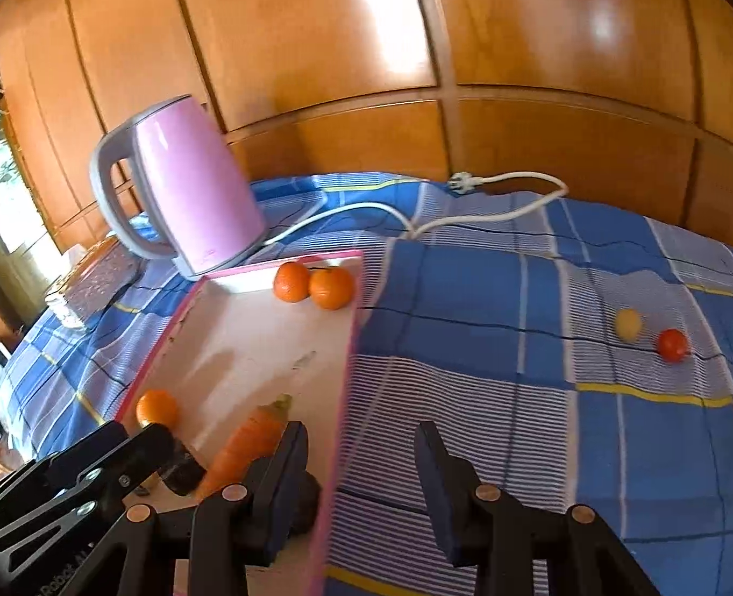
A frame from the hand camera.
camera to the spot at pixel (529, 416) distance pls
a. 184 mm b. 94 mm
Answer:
a. 184 mm
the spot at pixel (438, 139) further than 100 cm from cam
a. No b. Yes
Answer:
a. No
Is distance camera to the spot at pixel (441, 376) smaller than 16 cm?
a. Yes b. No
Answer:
b. No
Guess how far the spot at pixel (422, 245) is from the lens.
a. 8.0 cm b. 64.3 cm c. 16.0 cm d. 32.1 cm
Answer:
d. 32.1 cm
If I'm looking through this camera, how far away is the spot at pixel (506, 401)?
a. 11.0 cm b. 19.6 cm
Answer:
b. 19.6 cm
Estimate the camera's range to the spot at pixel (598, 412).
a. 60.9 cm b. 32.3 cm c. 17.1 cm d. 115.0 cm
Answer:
c. 17.1 cm
